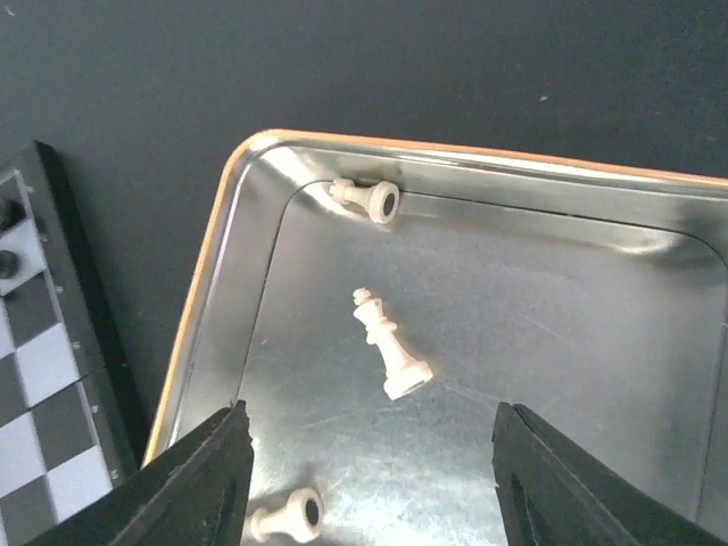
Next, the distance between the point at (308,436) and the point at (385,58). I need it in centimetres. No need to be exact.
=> About 18 cm apart.
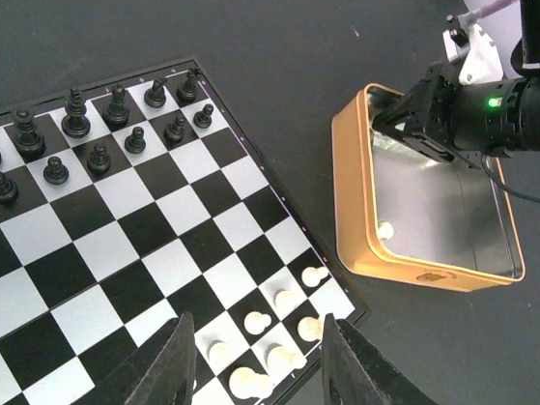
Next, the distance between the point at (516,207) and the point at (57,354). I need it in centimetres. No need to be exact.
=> About 55 cm apart.
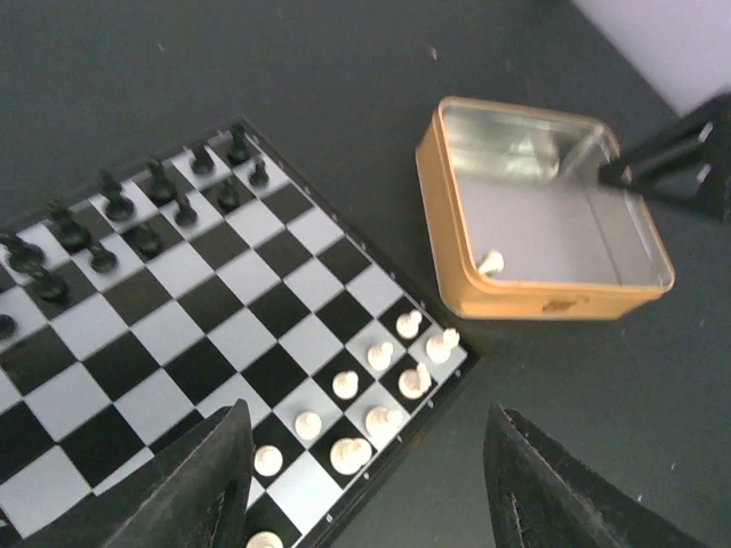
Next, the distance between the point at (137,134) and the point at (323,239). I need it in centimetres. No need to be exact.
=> About 18 cm apart.
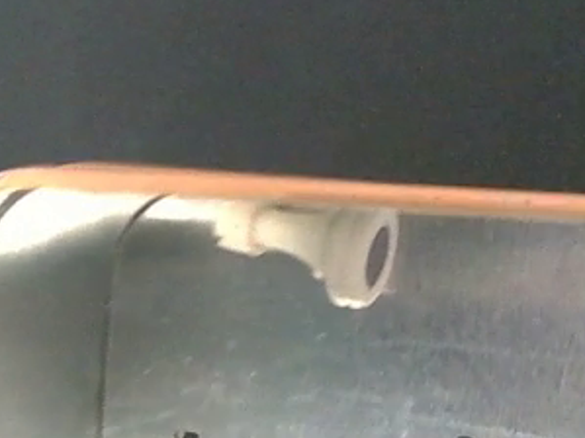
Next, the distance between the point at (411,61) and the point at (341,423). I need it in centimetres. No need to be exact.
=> About 6 cm apart.
